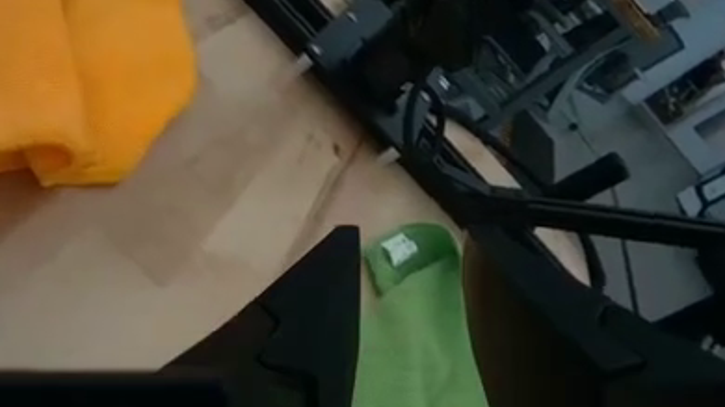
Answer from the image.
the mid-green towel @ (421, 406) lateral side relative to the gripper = Right.
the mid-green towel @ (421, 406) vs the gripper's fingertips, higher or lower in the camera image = Lower.
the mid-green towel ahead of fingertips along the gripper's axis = 6.5 inches.
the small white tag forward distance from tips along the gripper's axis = 11.3 inches.
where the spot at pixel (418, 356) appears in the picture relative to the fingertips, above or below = Below.
